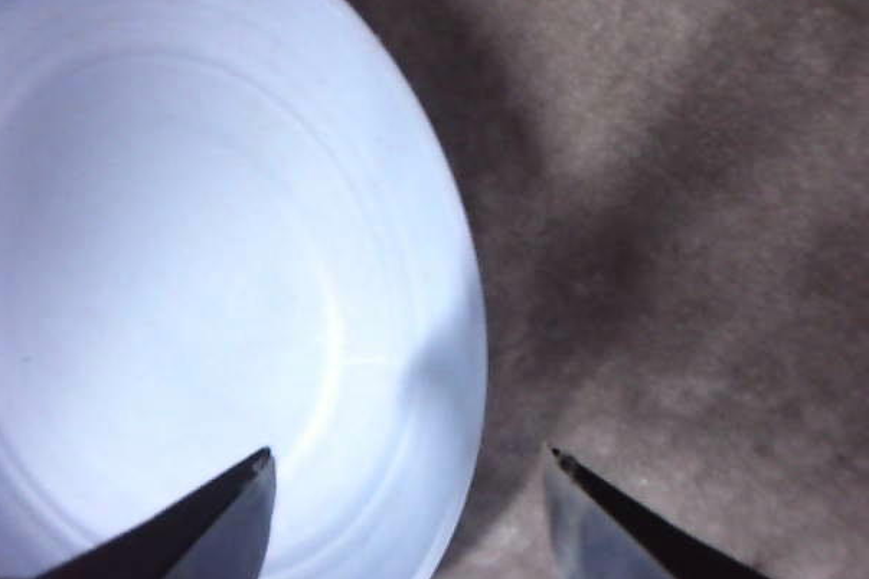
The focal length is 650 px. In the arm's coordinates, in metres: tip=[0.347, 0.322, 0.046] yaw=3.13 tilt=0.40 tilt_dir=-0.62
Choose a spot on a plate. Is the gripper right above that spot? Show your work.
Plate: pixel (214, 255)
Spot straight below the gripper: (433, 450)
Gap right in the picture ≈ -0.065 m
Gap up in the picture ≈ 0.041 m
Picture right, in the arm's axes = (cos(yaw), sin(yaw)) = (cos(3.13), sin(3.13)) = (-1.000, 0.012)
Picture up, in the arm's axes = (-sin(yaw), cos(yaw)) = (-0.012, -1.000)
Move = gap right × picture right + gap up × picture up = -0.065 × (-1.000, 0.012) + 0.041 × (-0.012, -1.000) = (0.065, -0.042) m
Target = tip + move = (0.347, 0.322) + (0.065, -0.042) = (0.412, 0.280) m
Distance to move = √(0.065² + (-0.042)²) = 0.077 m
Lined up (within 0.02 m)? 0.077 ≥ 0.02, so no
